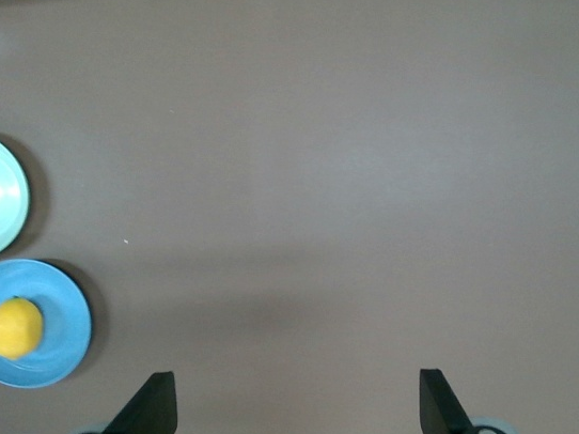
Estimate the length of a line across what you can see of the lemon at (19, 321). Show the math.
Real size ≈ 8.2 cm
Edge pixels: (2, 356), (29, 302)
Size in the image = √((29 − 2)² + (356 − 302)²) = 60 px
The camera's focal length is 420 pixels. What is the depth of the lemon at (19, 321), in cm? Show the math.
Distance = focal length × real size ÷ size in the image = 420 × 8.2 ÷ 60 = 57.4 cm
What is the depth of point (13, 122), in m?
0.625
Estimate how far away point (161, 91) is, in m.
0.619
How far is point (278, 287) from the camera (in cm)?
63.7
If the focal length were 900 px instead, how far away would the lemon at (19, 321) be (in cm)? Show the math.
Distance = focal length × real size ÷ size in the image = 900 × 8.2 ÷ 60 = 123.0 cm
